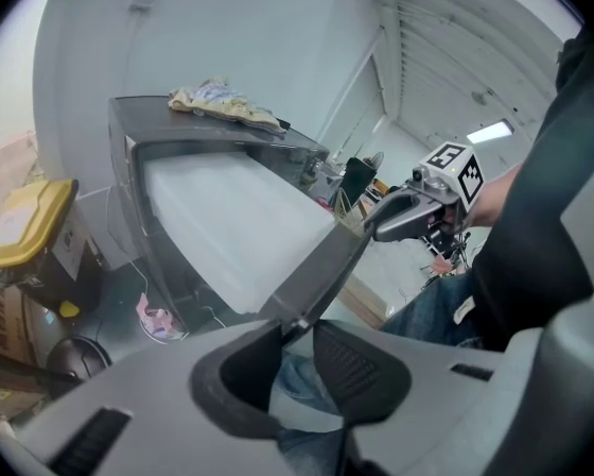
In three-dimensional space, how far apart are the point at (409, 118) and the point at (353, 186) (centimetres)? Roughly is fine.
310
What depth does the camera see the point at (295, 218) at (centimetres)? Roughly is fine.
18
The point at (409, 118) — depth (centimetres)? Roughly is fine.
314
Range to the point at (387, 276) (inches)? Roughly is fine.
93
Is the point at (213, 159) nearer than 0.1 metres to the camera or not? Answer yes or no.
no
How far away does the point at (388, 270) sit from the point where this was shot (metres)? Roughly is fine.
2.51
